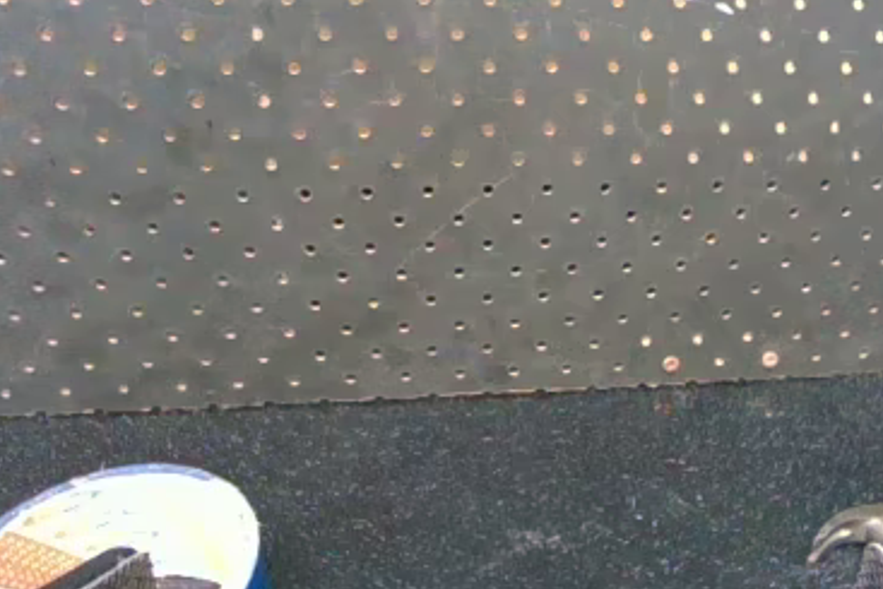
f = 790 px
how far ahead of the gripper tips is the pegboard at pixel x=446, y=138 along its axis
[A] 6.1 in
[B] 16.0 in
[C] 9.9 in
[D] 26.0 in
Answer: C
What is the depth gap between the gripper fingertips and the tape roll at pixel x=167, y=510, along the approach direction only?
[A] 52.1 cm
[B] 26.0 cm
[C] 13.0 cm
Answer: C
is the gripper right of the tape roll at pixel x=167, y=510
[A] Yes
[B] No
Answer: A
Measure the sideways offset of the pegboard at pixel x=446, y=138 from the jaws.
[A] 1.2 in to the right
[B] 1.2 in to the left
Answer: B
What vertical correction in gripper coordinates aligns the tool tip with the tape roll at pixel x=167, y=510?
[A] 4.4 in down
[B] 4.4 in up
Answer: A
